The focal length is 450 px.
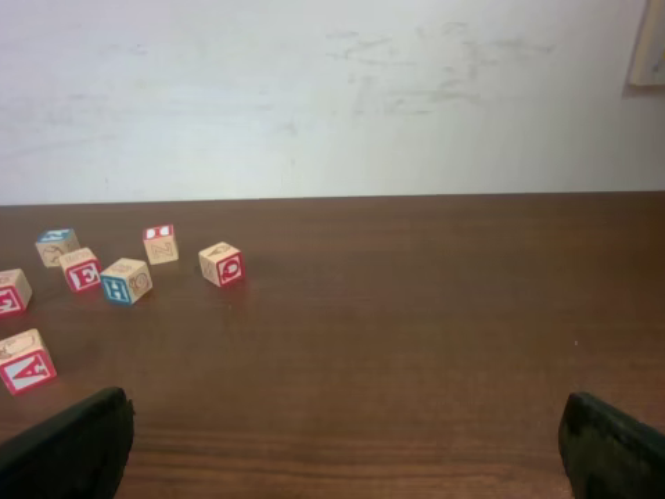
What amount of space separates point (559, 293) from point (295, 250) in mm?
272

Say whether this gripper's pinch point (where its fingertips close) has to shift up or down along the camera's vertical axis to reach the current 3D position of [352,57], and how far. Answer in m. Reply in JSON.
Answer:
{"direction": "up", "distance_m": 0.264}

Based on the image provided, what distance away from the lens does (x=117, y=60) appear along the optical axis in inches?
21.71

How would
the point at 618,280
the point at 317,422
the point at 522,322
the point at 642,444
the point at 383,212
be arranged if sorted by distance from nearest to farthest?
the point at 642,444 → the point at 317,422 → the point at 522,322 → the point at 618,280 → the point at 383,212

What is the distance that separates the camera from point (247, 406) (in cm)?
31.6

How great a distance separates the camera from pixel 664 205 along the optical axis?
1.846 ft

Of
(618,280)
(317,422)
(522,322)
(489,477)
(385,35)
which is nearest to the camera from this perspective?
(489,477)

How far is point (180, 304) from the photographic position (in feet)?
1.400

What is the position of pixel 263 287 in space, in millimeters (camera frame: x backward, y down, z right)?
(-446, 38, -67)

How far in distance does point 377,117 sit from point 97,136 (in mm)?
372

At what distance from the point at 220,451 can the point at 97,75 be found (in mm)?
493

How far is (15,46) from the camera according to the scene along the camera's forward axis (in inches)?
21.63

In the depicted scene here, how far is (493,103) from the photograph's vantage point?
0.553m

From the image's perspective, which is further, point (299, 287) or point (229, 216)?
point (229, 216)

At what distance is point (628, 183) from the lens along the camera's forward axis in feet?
1.965

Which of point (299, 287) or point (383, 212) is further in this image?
point (383, 212)

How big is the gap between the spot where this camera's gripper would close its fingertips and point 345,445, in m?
0.210

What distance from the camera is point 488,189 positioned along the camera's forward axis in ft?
2.013

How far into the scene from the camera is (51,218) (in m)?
0.614

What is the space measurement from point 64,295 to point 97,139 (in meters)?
0.254

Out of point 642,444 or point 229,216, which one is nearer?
point 642,444

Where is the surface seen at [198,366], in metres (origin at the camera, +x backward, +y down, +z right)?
(-0.355, 0.092, -0.104)

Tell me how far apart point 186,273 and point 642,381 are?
413mm

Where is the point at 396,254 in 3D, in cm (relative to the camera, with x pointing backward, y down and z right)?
(-48.7, 0.5, 7.0)

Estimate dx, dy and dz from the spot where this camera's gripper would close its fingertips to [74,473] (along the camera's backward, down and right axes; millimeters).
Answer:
(17, 4, -46)

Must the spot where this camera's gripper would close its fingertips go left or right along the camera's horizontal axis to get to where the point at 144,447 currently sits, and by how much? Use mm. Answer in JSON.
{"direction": "left", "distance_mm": 124}

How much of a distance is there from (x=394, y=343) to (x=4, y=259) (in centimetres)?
45.7
